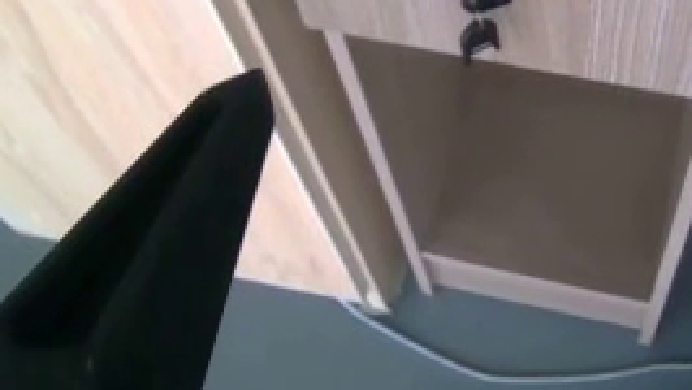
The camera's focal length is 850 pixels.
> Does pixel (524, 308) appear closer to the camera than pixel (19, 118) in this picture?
no
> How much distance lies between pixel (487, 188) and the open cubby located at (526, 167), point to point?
~5.5 cm
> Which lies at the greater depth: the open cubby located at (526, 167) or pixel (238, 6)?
the open cubby located at (526, 167)
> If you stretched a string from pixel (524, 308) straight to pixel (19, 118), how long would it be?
~60.8 cm
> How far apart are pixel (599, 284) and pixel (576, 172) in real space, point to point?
~14.2 cm
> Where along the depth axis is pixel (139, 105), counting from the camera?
~74.1 cm
